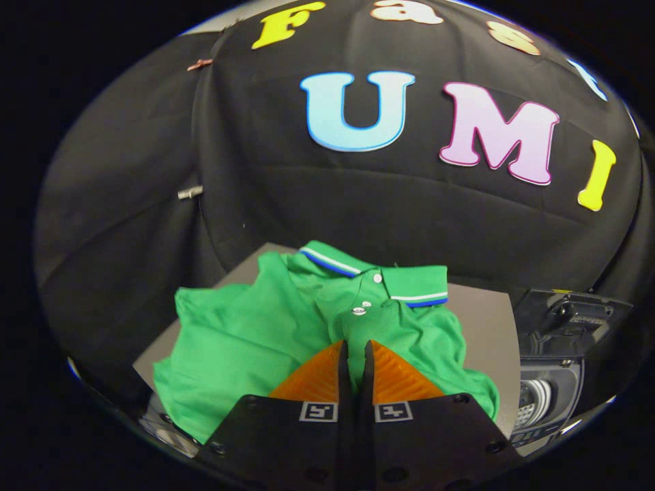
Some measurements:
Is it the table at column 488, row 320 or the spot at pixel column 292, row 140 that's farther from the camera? spot at pixel column 292, row 140
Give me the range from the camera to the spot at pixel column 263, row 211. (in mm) 827
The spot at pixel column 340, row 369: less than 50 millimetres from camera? No.
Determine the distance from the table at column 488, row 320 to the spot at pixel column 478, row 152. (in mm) 540
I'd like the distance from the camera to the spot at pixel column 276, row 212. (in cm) 81.0
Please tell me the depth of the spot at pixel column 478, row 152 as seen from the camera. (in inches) 18.3
